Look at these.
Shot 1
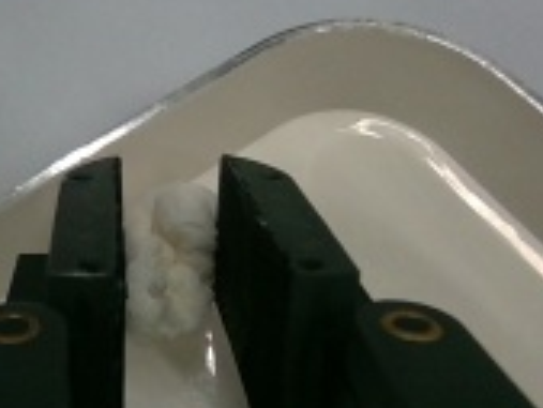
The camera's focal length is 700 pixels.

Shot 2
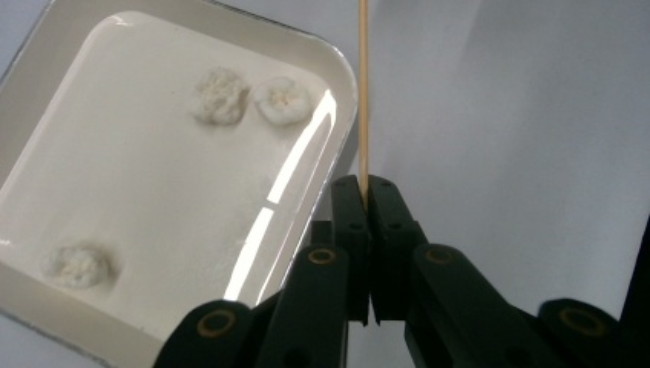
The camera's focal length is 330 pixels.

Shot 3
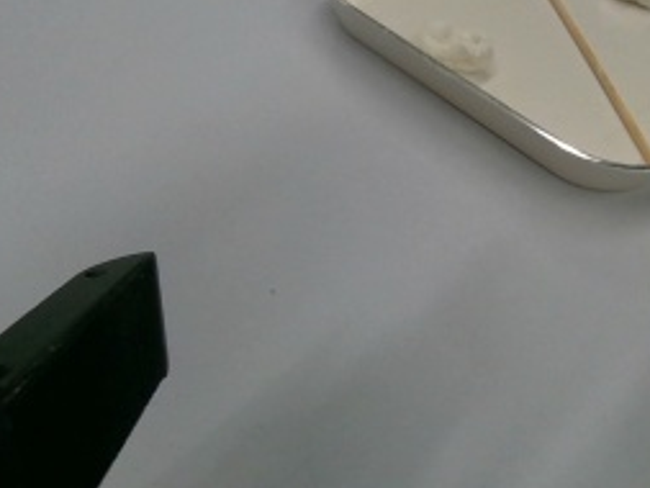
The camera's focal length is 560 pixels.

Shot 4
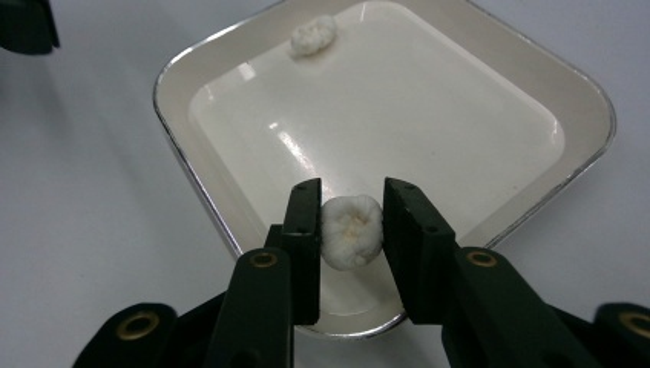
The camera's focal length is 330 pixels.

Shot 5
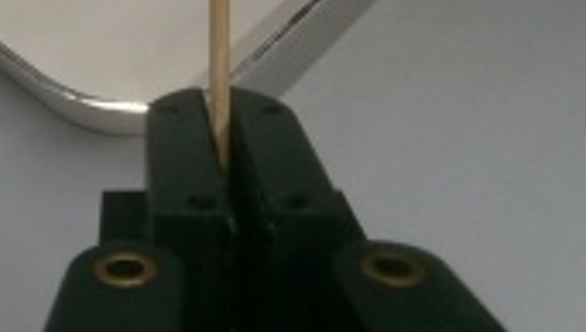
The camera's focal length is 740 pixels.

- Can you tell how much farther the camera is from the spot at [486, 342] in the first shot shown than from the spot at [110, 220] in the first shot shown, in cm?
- 3.7 centimeters
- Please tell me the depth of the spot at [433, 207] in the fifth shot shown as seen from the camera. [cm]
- 17.4 centimeters
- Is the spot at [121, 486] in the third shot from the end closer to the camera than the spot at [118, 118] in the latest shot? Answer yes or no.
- yes
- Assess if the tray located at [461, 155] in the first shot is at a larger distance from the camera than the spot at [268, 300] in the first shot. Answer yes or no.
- yes
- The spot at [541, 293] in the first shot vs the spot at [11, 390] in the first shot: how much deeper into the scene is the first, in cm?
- 6.9 centimeters
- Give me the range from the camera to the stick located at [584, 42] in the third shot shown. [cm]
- 20.3 centimeters
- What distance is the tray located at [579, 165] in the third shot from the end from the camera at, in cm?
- 15.6 centimeters
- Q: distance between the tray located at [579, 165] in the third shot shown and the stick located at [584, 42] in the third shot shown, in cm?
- 7.5 centimeters
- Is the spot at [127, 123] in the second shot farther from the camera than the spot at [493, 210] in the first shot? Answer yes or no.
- yes
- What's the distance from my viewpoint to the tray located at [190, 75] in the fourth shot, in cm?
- 16.1 centimeters
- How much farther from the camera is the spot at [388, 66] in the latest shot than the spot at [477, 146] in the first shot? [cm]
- 6.4 centimeters
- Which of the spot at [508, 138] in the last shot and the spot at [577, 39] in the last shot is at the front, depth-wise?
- the spot at [508, 138] in the last shot
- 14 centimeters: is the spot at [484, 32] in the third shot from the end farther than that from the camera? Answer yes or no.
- yes
